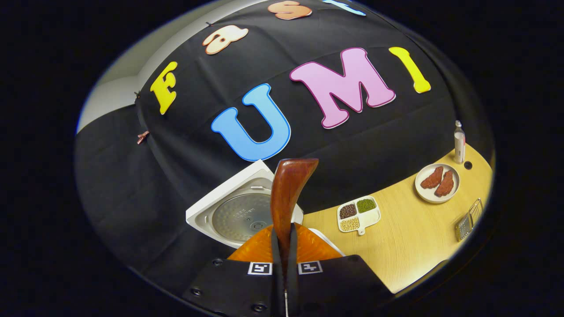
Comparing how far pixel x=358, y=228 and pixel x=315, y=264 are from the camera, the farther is pixel x=358, y=228.
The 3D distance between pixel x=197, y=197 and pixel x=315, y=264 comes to seventy-eight centimetres.
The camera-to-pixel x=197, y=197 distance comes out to sixty-five centimetres.
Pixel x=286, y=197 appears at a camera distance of ten centimetres.
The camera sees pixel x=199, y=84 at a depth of forty-eight centimetres.
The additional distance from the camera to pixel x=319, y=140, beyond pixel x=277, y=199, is forty-five centimetres.
